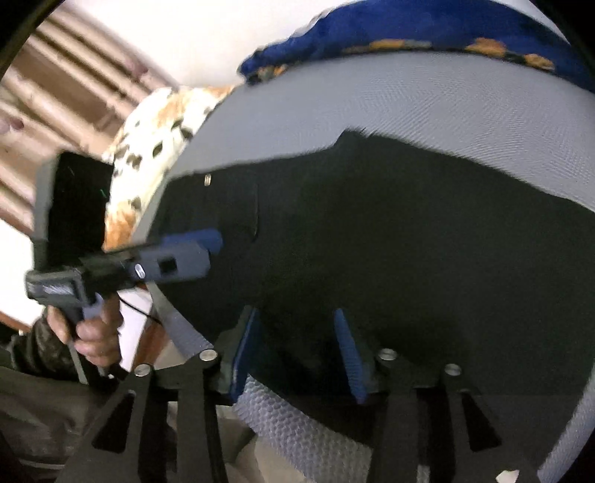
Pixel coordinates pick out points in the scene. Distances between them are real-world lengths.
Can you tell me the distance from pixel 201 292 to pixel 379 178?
20.7cm

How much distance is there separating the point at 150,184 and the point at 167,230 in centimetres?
36.6

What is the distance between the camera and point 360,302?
0.483ft

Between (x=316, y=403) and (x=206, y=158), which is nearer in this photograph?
(x=316, y=403)

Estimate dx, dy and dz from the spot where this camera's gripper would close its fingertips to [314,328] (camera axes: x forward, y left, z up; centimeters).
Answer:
(2.5, -1.1, -1.6)

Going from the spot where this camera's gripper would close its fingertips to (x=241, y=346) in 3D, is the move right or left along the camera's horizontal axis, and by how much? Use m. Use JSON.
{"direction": "left", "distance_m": 0.024}

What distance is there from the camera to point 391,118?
208 mm

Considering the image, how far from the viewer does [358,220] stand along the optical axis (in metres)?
0.17

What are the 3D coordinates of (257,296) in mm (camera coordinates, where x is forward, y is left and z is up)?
(190, 33, -37)

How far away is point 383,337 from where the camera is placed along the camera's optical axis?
130 millimetres

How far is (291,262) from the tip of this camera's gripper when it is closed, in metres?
0.07

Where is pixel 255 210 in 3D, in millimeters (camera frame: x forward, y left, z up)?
(227, 42, 43)

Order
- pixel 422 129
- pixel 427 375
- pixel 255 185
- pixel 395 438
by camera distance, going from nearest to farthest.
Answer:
pixel 395 438, pixel 427 375, pixel 422 129, pixel 255 185

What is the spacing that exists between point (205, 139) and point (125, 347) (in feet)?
4.61

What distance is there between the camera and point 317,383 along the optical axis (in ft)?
0.44

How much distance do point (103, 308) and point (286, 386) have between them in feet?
0.53

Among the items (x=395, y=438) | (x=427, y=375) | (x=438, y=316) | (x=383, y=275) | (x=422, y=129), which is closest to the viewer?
(x=395, y=438)

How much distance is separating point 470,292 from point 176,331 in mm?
295

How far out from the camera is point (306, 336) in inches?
6.07

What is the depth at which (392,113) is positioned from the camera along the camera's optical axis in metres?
0.21

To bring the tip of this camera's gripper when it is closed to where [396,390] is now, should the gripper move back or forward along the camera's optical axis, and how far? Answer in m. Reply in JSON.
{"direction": "back", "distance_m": 0.070}

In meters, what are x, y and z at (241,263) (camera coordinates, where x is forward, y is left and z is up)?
(0.213, 0.052, -0.010)

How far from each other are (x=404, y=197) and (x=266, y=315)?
0.462ft

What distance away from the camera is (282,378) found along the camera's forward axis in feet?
0.48

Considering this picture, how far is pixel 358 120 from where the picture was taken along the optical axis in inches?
9.13

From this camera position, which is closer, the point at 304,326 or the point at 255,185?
the point at 304,326

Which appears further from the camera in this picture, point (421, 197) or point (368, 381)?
point (421, 197)
